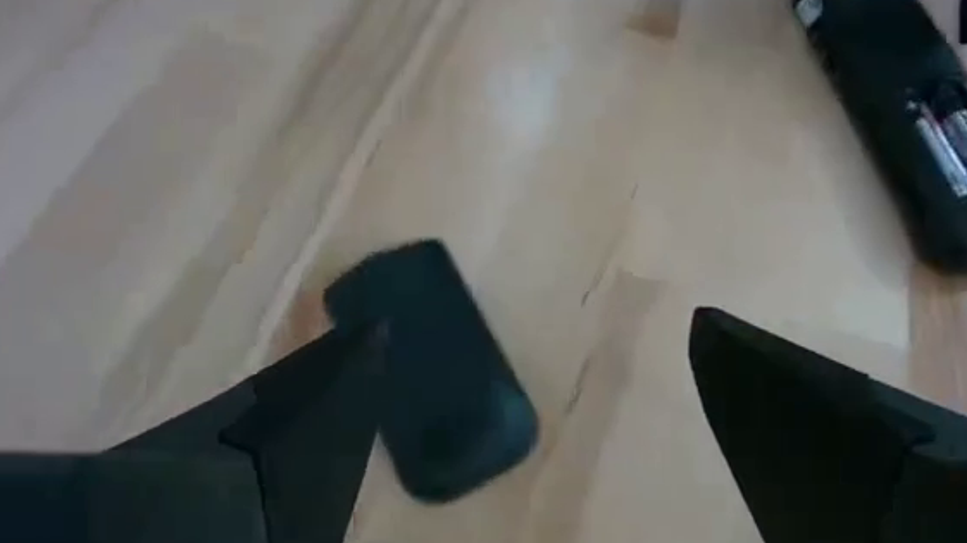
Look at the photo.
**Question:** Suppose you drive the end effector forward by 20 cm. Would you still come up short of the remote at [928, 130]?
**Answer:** No.

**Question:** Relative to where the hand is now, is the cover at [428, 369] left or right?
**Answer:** Left.

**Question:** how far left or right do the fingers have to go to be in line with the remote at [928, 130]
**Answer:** Right by 14.0 cm.

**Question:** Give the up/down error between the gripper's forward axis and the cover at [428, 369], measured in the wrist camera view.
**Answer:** Down by 3.5 cm.

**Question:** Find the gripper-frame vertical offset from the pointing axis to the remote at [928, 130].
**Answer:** Up by 2.5 cm.

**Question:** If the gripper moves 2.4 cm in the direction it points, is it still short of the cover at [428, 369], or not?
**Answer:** Yes.

